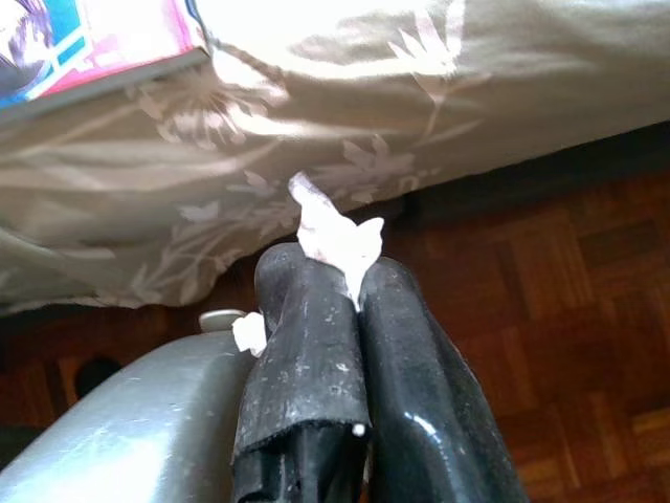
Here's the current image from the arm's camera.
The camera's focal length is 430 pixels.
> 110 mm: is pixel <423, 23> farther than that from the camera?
Yes
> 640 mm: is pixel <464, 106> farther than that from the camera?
No
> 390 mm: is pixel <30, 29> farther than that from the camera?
No
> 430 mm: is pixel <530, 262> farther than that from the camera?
Yes
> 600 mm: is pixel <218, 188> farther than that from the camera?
No
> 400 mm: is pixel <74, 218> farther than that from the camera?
No
